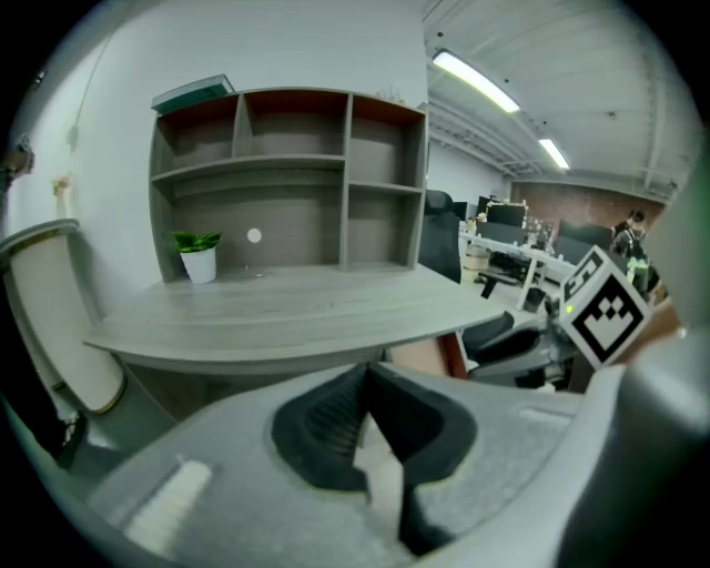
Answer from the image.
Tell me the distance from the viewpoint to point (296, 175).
47.6 cm
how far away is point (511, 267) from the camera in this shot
270.5 cm
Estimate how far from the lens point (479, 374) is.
15.2 cm
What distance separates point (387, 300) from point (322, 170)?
47.3 cm
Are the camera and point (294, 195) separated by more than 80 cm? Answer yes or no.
no
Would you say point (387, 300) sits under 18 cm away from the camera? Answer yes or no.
no
